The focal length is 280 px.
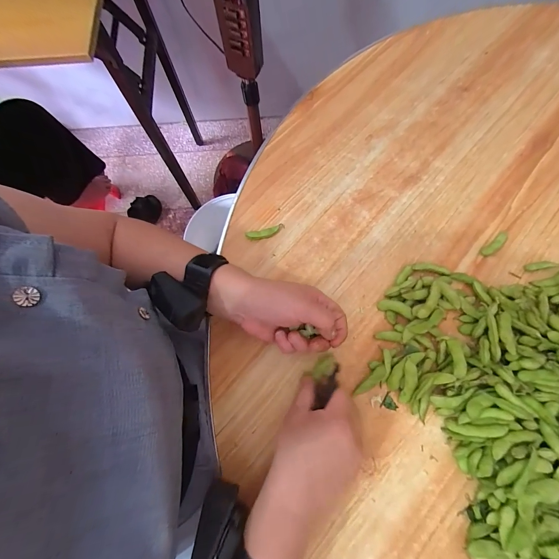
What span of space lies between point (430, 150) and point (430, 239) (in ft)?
0.484

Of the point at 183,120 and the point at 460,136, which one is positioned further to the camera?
the point at 183,120

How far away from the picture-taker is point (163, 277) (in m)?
0.300

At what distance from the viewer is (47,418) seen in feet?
0.567

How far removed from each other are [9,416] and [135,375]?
0.067 meters

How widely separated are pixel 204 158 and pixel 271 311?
4.429 ft

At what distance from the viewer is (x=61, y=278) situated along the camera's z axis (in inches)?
7.61

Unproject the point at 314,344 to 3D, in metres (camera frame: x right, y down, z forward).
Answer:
(0.038, 0.067, 0.299)

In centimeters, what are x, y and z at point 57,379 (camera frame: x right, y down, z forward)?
(-13.6, 6.1, 18.0)

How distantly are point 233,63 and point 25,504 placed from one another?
97.2 centimetres

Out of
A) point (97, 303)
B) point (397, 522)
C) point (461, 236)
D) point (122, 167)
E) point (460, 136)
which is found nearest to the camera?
point (97, 303)

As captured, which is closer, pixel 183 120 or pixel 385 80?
pixel 385 80

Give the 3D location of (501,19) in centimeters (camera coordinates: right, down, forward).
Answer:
(40.9, -48.0, 49.7)

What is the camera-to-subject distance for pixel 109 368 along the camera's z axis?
20.2cm

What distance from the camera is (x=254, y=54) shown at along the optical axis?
774mm

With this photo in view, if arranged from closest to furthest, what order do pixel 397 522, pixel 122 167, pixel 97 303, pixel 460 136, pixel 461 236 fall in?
pixel 97 303 → pixel 397 522 → pixel 461 236 → pixel 460 136 → pixel 122 167

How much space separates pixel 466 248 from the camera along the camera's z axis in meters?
0.374

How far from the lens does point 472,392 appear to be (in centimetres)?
31.0

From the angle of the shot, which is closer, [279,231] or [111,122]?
[279,231]

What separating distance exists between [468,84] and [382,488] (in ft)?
1.972

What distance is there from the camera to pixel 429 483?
0.307 metres

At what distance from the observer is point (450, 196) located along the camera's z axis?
397 millimetres

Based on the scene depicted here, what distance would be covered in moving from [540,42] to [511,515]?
72.4 centimetres
